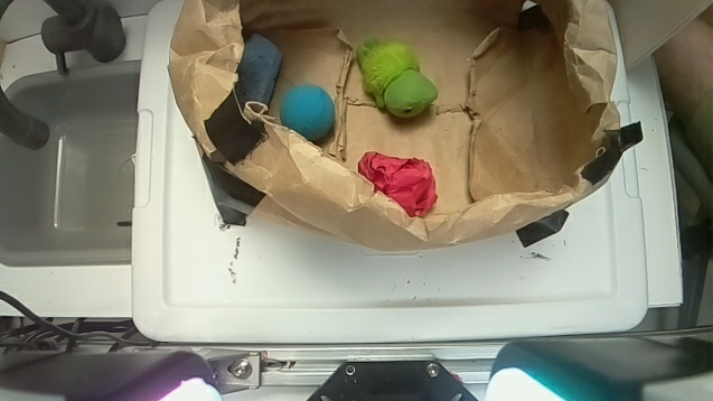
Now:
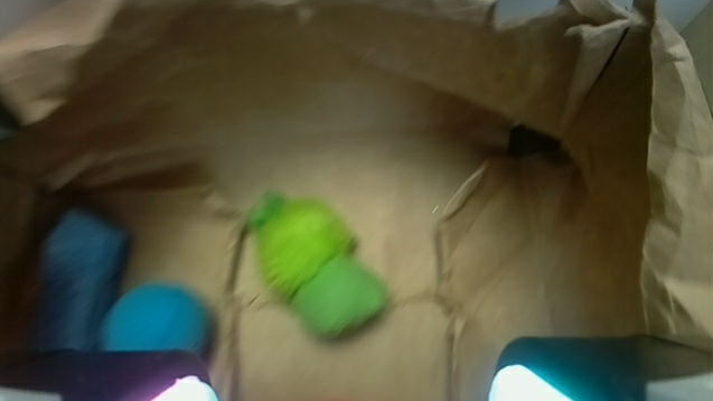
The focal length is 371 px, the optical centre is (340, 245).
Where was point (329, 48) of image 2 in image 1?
out of view
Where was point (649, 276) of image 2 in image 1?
[567, 47]
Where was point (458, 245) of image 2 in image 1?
[480, 79]
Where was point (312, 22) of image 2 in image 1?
out of view
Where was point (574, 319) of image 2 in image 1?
[547, 127]
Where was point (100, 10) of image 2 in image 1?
out of view
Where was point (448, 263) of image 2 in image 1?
[474, 89]
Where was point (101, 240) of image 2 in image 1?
[273, 52]
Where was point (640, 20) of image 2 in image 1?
out of view
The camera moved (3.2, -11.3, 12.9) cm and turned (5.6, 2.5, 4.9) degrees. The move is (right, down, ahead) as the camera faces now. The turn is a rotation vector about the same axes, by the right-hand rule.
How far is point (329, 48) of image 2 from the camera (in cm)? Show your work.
Same point in image 1: out of view, so can't triangulate
Depth by eye ~ 14.4 cm
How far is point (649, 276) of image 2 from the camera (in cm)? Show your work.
Same point in image 1: (567, 47)
Lens distortion: too large to triangulate
Depth by eye ~ 9.1 cm
